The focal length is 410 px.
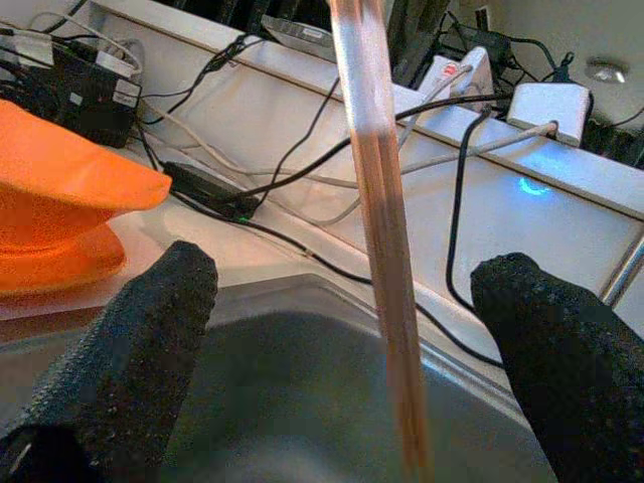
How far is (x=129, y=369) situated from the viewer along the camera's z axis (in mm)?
61

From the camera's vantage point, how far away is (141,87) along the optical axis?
0.628m

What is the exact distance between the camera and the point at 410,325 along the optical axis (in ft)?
0.366

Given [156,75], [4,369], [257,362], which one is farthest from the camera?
[156,75]

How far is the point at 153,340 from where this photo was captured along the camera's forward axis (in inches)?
2.69

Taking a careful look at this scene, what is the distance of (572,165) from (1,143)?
1.601 feet

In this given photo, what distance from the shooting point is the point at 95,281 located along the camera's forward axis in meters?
0.238

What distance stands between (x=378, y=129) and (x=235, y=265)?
1.088 feet

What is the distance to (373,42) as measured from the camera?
84 mm

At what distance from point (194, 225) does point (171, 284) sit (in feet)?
1.265

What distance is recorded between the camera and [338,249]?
511 millimetres

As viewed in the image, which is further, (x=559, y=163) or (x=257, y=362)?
(x=559, y=163)

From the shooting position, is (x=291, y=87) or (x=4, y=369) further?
(x=291, y=87)

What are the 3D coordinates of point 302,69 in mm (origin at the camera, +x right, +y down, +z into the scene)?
(-24, -216, 526)

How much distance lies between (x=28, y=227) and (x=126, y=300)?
0.199 m

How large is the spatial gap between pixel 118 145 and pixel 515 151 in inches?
22.26

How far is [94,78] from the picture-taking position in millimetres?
579

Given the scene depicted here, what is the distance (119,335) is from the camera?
0.213ft

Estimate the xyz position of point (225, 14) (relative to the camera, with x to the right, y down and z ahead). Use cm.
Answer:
(-15.4, -36.0, 65.5)

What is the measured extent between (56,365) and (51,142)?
31.6cm

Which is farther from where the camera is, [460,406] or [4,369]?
[460,406]

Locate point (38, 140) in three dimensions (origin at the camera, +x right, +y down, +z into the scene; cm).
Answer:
(-21.6, -7.3, 30.8)

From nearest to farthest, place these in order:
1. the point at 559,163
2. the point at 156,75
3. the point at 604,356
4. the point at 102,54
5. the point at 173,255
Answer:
1. the point at 604,356
2. the point at 173,255
3. the point at 559,163
4. the point at 102,54
5. the point at 156,75
